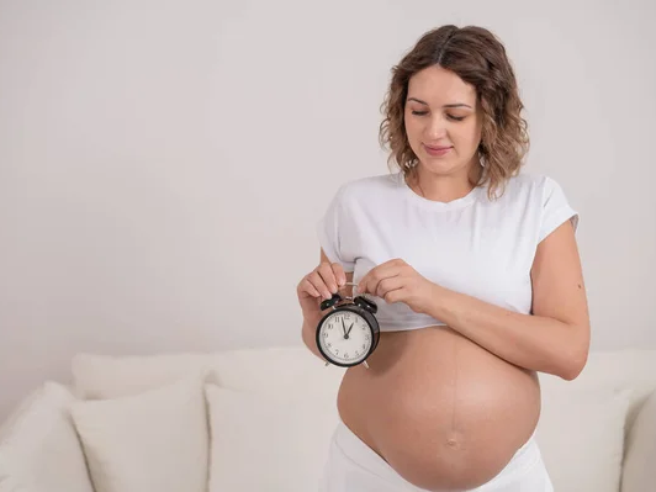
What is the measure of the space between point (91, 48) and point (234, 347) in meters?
1.27

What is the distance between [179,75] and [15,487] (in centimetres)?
159

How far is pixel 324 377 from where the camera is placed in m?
2.98

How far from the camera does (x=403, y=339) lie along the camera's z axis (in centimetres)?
178

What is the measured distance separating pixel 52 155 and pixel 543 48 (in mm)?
1874

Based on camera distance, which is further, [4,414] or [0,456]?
[4,414]

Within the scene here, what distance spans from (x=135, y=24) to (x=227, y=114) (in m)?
0.47

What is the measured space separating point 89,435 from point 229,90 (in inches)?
52.5

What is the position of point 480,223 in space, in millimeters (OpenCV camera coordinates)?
(321, -47, 1781)

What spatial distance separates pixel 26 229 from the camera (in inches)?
127

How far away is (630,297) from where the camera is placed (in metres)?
3.31

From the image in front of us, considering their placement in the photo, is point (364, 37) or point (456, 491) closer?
point (456, 491)

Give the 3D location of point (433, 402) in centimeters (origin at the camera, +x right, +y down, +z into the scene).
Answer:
(21, 31, 169)

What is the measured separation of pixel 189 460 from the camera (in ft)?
9.13

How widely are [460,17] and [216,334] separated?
1.53 meters

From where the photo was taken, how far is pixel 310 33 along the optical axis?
10.3 ft

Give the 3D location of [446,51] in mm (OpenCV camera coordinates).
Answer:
(244, -400, 1731)

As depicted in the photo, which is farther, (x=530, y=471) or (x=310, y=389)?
(x=310, y=389)

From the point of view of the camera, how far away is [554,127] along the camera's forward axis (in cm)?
315

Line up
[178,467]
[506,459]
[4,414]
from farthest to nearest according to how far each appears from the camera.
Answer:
[4,414] → [178,467] → [506,459]

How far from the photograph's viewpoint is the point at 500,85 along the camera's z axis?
1.74 m

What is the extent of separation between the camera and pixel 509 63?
70.6 inches

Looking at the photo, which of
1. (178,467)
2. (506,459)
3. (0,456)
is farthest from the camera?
(178,467)
